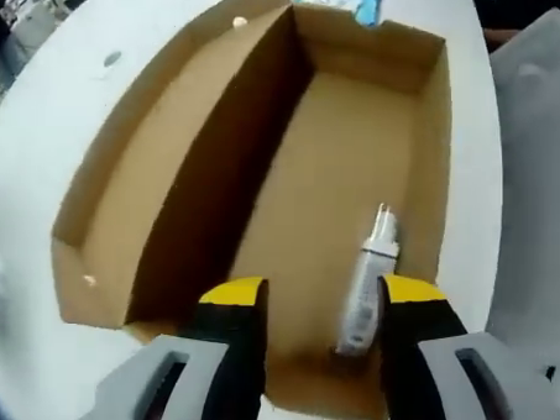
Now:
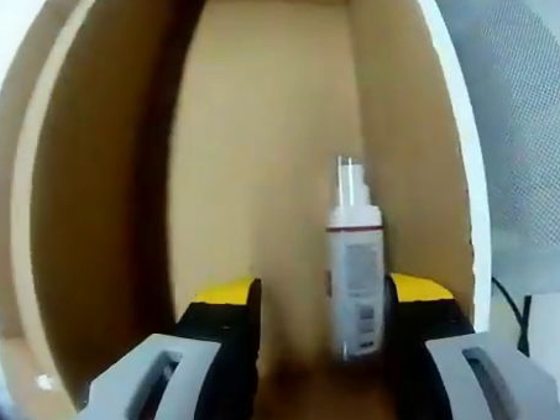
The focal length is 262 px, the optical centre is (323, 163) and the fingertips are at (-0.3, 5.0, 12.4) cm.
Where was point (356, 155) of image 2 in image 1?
[395, 207]
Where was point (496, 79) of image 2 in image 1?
[540, 172]
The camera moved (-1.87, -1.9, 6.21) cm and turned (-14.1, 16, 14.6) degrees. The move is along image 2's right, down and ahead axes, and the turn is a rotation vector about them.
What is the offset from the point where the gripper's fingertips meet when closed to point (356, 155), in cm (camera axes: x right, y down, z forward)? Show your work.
Same point in image 1: (395, 207)
Lens distortion: too large to triangulate
Depth ≈ 16.8 cm
Right of the camera = (x - centre x) * depth / focal length = (356 - 323) * 16.8 / 262 = 2.1 cm
Down from the camera = (y - centre y) * depth / focal length = (155 - 163) * 16.8 / 262 = -0.5 cm
Offset = (right, down, depth) - fingertips = (2.1, -0.5, 16.8) - (-0.3, 5.0, 12.4) = (2.4, -5.5, 4.4) cm
Is that point where the fingertips would close? no
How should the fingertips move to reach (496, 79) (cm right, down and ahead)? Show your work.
Same point in image 1: (540, 172)
Lens distortion: too large to triangulate
Depth ≈ 22.2 cm
Right of the camera ≈ 18.3 cm
Down from the camera ≈ -8.8 cm
Offset = (right, down, depth) - fingertips = (18.3, -8.8, 22.2) - (-0.3, 5.0, 12.4) = (18.6, -13.8, 9.8) cm
Is that point where the fingertips would close? no
